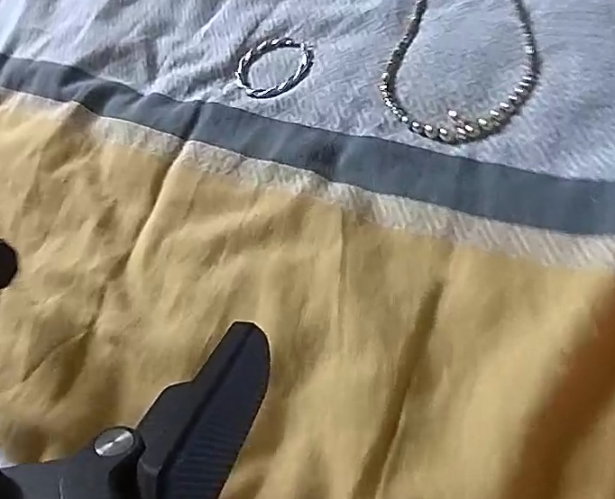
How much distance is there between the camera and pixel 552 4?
0.235m

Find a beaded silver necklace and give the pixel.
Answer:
(463, 39)

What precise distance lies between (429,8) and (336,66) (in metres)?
0.058

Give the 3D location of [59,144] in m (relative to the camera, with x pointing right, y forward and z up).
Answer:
(-0.144, 0.291, 0.054)

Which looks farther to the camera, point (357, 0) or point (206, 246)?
point (357, 0)

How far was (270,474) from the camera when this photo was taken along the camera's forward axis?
18.6 centimetres

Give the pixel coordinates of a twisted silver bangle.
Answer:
(276, 68)

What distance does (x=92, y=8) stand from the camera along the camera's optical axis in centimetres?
34.5

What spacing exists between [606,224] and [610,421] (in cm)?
7.1

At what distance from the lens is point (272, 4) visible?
298mm

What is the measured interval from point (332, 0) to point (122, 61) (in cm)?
13.1

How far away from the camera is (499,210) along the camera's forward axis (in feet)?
0.654

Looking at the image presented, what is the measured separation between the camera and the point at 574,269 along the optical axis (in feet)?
0.581

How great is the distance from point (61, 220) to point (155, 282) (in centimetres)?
7.5

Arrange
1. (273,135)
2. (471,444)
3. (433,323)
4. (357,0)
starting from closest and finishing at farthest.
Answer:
(471,444) < (433,323) < (273,135) < (357,0)

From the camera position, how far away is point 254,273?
0.731 ft

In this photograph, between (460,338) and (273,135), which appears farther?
(273,135)

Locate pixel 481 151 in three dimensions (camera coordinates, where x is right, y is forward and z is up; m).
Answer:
(0.069, 0.213, 0.039)

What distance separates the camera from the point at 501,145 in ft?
0.692
